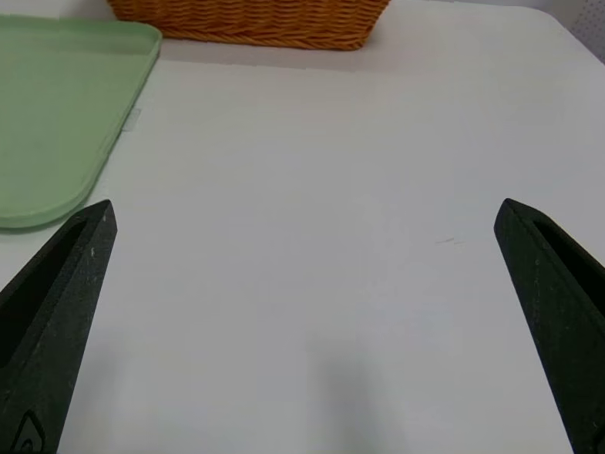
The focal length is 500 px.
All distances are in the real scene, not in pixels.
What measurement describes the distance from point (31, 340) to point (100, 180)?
0.709ft

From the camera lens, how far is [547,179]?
329mm

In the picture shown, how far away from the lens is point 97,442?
0.540 feet

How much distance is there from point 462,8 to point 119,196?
19.29 inches

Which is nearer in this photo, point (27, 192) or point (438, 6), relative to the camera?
point (27, 192)

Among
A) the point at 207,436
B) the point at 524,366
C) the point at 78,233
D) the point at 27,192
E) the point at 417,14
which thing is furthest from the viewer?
the point at 417,14

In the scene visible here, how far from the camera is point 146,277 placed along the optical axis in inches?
8.90

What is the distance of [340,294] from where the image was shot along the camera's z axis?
23.1 centimetres

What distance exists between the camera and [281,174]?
0.303m

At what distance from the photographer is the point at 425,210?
0.289 meters

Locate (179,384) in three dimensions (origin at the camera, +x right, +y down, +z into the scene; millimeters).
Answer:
(-47, 60, 186)

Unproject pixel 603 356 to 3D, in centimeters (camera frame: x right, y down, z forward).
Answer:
(5.0, 2.2, 8.8)

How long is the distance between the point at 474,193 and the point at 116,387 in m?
0.227

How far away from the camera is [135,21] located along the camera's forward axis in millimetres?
443

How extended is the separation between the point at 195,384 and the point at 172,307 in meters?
0.040

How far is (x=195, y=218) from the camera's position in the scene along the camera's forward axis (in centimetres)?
26.2

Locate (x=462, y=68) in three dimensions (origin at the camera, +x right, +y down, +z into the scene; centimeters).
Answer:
(14.0, -13.9, 45.8)

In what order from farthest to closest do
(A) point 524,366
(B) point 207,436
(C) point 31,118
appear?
1. (C) point 31,118
2. (A) point 524,366
3. (B) point 207,436

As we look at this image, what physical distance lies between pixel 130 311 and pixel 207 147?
139mm

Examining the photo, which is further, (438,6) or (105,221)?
(438,6)

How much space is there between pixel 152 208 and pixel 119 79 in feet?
0.515

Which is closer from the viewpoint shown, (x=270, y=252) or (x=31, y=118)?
(x=270, y=252)

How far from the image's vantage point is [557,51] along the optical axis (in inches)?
20.40
